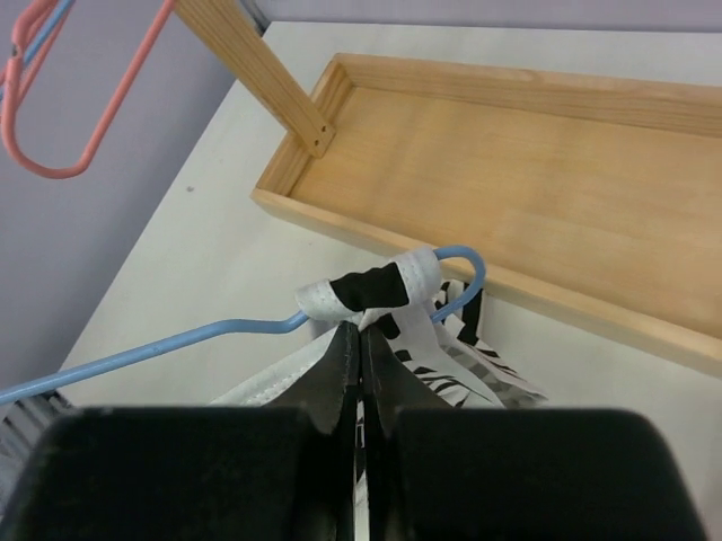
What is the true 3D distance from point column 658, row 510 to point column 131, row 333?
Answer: ~0.704 meters
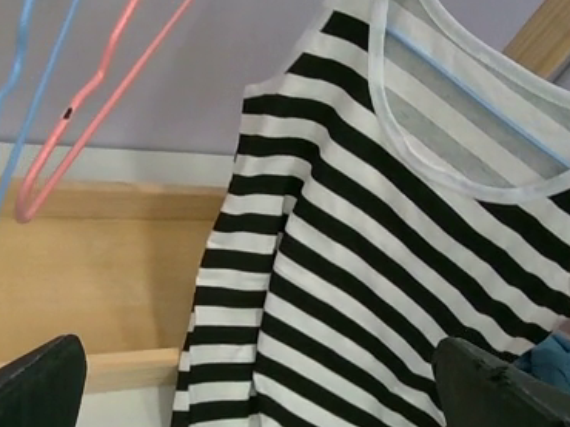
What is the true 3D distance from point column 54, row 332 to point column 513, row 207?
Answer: ~0.449 meters
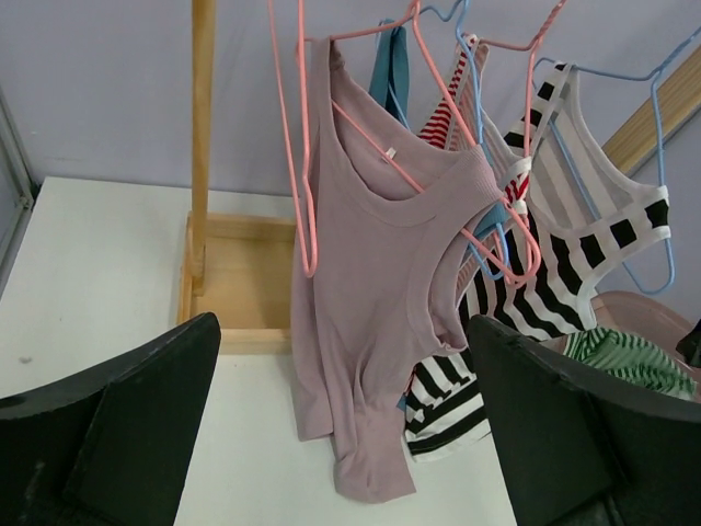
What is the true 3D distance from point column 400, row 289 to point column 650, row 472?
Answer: ~0.374 meters
